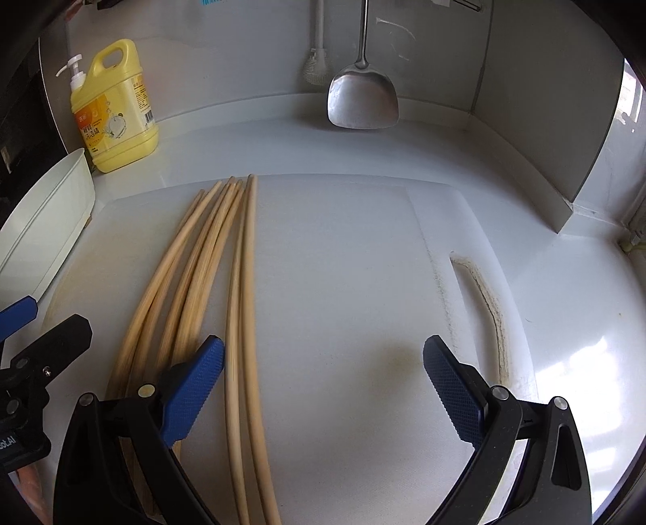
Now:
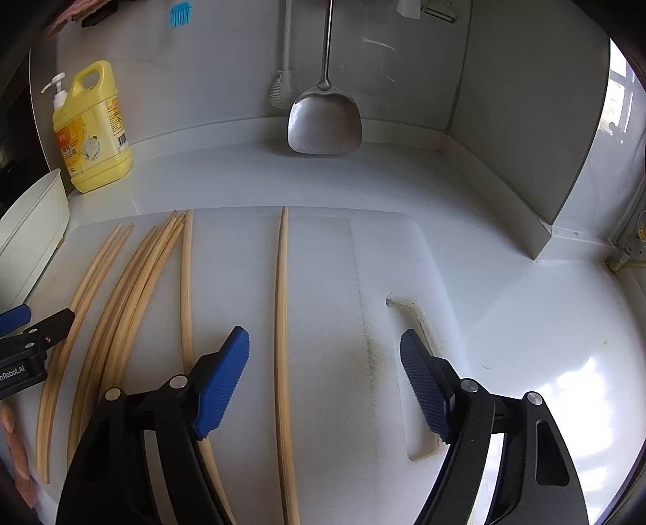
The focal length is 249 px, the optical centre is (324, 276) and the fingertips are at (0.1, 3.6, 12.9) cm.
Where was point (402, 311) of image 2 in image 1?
[459, 269]
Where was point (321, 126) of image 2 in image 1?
[360, 102]
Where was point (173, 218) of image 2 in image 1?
[233, 182]
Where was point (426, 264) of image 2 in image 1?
[475, 229]
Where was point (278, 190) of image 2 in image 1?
[322, 162]
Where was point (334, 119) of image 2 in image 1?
[372, 96]
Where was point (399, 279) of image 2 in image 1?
[457, 240]
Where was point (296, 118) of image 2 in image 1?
[335, 94]
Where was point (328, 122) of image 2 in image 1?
[366, 99]
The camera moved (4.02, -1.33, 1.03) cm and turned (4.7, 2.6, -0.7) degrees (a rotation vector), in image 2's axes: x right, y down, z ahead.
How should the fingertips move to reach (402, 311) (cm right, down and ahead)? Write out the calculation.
In image 1: (459, 269)
Lens distortion: too large to triangulate
Depth ≈ 14.3 cm
Right of the camera ≈ 4.6 cm
Down from the camera ≈ 2.1 cm
Offset = (right, down, depth) - fingertips = (4.6, 2.1, 14.3) - (0.1, 3.6, 12.9) = (4.5, -1.5, 1.4) cm
Would the fingertips close on that exact spot? no
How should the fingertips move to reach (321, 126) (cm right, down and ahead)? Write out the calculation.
In image 1: (360, 102)
Lens distortion: too large to triangulate
Depth ≈ 26.7 cm
Right of the camera ≈ -0.5 cm
Down from the camera ≈ -18.4 cm
Offset = (right, down, depth) - fingertips = (-0.5, -18.4, 26.7) - (0.1, 3.6, 12.9) = (-0.6, -22.0, 13.8) cm
Would the fingertips close on that exact spot? no
